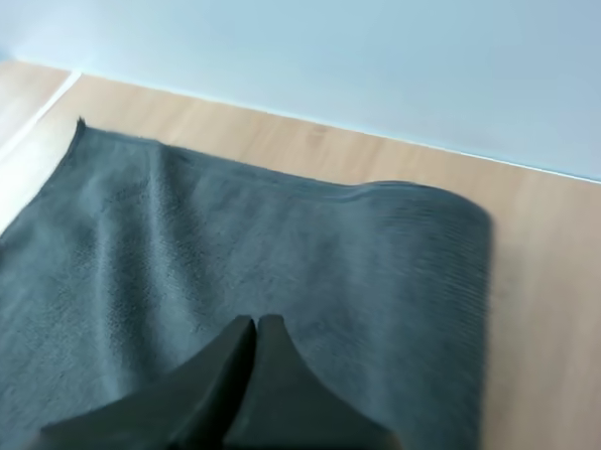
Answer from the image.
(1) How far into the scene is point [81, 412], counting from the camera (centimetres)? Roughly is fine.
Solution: About 22cm.
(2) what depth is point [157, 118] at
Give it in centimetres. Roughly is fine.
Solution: I'd estimate 34cm.
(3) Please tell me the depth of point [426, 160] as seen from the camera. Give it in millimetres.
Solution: Depth: 223mm.
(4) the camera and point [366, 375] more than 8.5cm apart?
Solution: Yes.
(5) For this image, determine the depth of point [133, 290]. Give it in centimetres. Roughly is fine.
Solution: Depth: 25cm.
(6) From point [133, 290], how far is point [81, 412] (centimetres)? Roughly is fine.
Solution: My estimate is 7cm.
